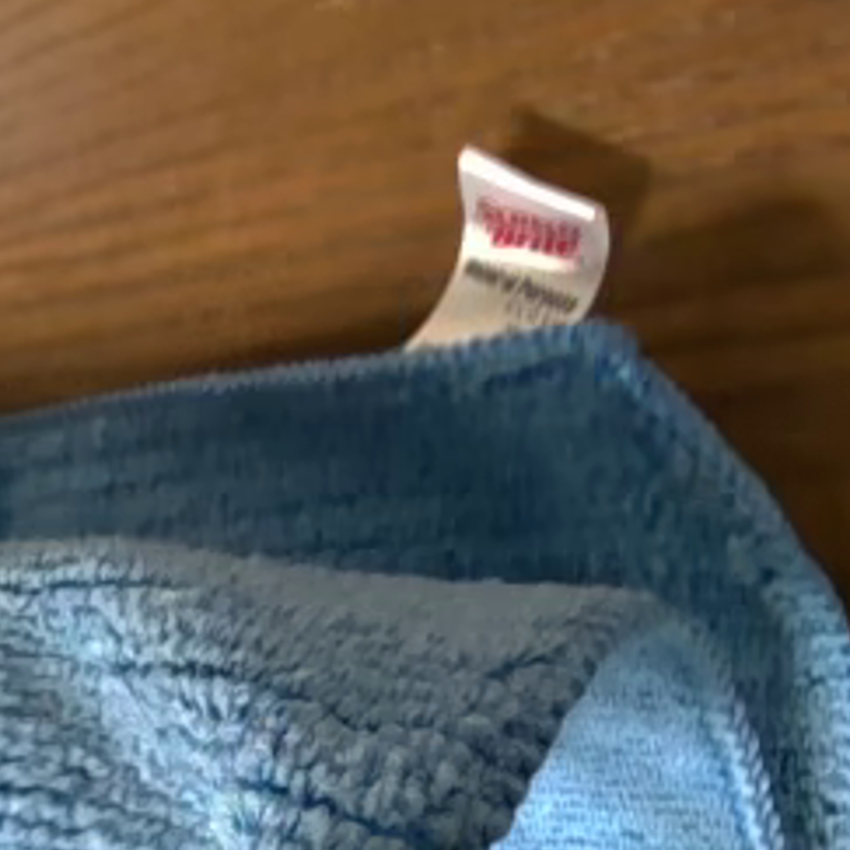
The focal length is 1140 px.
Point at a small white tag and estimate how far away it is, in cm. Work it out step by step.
Pixel: (533, 246)
Opposite edges: (463, 252), (595, 287)
Apparent size = √((595 - 463)² + (287 - 252)²) = 137 px
True size ≈ 1.8 cm
Distance = focal length × true size / apparent size = 1140 × 1.8 / 137 = 15.0 cm
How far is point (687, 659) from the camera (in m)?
0.130
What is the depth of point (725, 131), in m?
0.133
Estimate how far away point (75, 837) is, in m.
0.141
